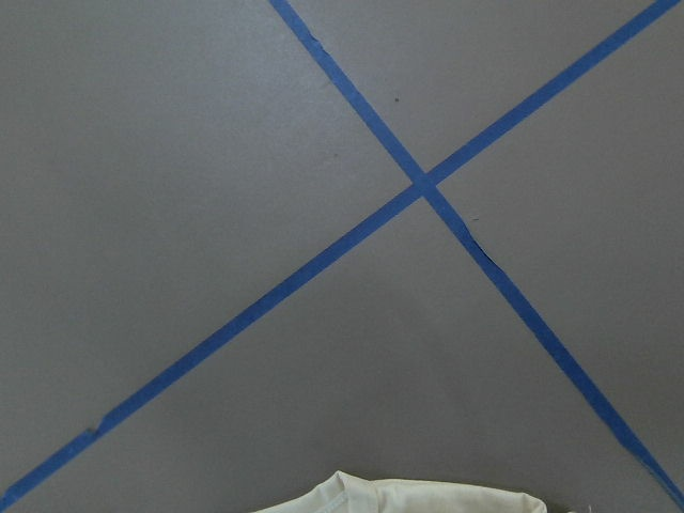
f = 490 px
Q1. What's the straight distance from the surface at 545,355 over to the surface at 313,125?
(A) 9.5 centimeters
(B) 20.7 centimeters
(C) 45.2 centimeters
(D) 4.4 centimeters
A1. B

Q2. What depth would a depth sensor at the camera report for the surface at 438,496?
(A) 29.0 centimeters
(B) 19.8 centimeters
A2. A

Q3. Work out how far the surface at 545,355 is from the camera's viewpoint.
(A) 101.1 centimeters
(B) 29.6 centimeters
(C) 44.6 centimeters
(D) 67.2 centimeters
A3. B

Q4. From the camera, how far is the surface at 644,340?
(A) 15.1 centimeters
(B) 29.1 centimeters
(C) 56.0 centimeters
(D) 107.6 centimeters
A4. B

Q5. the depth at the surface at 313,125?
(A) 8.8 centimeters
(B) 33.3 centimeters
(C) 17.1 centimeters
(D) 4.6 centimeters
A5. B

